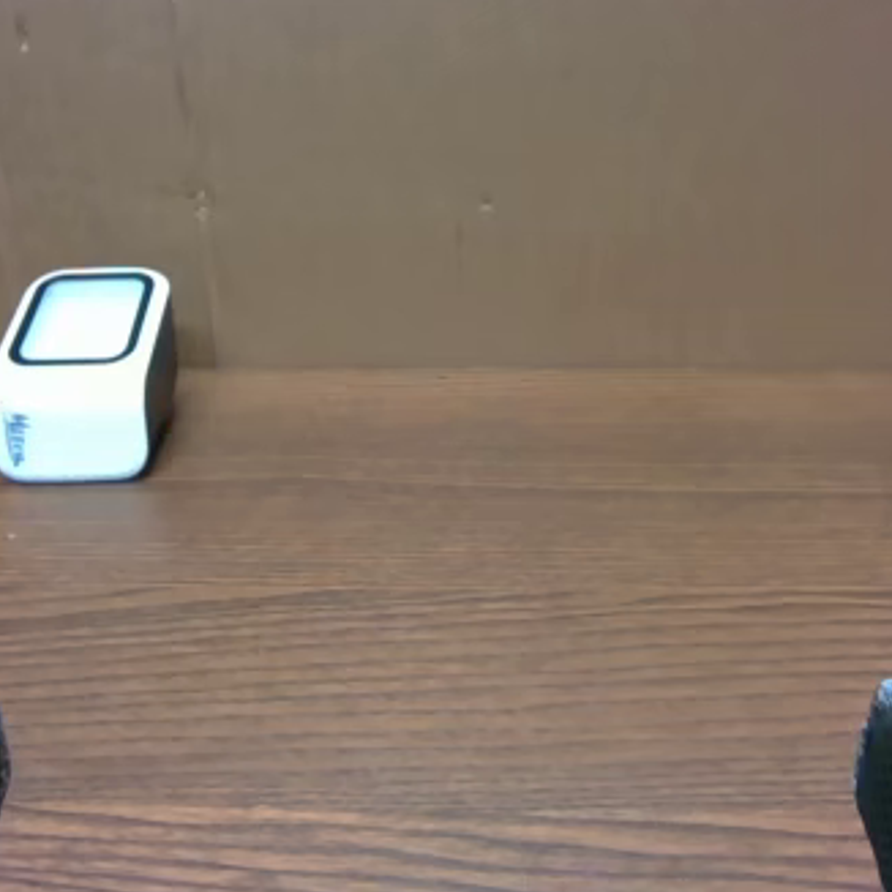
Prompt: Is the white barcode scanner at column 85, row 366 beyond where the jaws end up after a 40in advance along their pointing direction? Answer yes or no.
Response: no

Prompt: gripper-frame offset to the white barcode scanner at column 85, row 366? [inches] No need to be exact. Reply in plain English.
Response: Move the gripper 8in to the left, 5in down and 15in forward.

